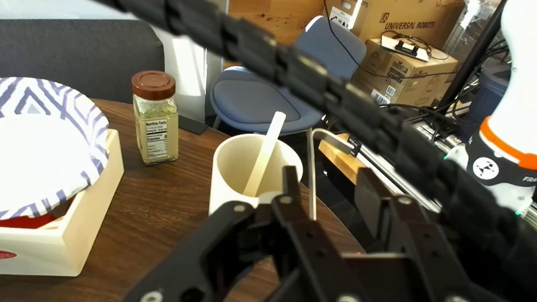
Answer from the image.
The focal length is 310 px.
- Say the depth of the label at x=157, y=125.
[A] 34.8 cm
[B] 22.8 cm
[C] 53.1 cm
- [A]
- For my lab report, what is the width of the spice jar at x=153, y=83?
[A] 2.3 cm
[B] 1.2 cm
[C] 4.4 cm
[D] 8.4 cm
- [C]
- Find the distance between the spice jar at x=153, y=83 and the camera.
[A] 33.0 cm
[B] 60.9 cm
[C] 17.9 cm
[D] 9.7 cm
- [A]
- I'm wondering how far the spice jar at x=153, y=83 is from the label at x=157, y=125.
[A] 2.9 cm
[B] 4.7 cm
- [B]
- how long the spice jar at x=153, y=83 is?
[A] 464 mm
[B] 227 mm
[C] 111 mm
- [C]
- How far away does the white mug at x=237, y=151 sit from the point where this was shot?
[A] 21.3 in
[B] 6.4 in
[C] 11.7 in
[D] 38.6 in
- [C]
